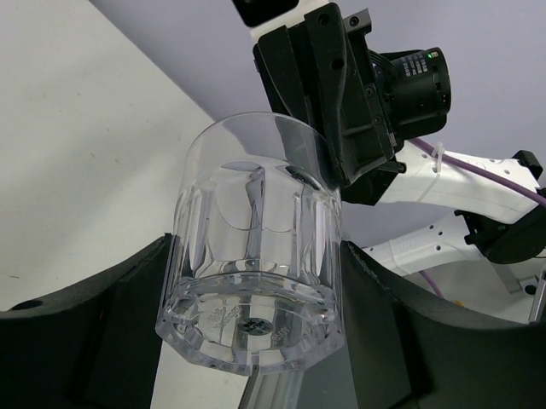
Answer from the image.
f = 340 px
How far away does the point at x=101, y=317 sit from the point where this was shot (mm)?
82
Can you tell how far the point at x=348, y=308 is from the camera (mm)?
127
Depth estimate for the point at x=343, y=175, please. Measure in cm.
15.4
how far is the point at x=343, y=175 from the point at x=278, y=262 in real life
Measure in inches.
2.5
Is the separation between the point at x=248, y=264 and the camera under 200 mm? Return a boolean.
True
